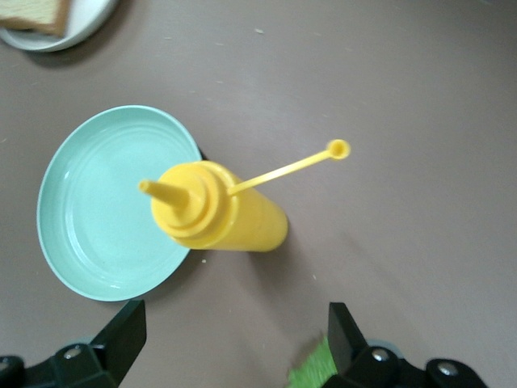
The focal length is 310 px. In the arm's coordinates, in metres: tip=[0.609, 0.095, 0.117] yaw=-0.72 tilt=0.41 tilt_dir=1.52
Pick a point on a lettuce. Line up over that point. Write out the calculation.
Lettuce: at (313, 373)
Where the gripper would land: (283, 288)
Error right in the image ≈ 0.026 m
Error up in the image ≈ -0.065 m
Image right, in the arm's axes = (cos(yaw), sin(yaw)) = (cos(-0.72), sin(-0.72)) = (0.752, -0.659)
Image up, in the arm's axes = (-sin(yaw), cos(yaw)) = (0.659, 0.752)
Move = error right × image right + error up × image up = 0.026 × (0.752, -0.659) + (-0.065) × (0.659, 0.752) = (-0.023, -0.066) m
Goal = tip + move = (0.609, 0.095) + (-0.023, -0.066) = (0.586, 0.029) m
Distance to move = √((-0.023)² + (-0.066)²) = 0.070 m
Lined up before the move (within 0.02 m)? 0.070 ≥ 0.02, so no
